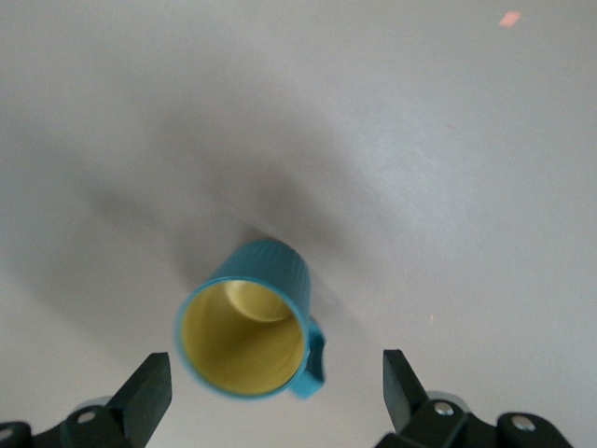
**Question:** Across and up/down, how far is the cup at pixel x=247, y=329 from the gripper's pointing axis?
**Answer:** left: 0.030 m, down: 0.036 m

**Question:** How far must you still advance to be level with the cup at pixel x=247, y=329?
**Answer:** 0.117 m

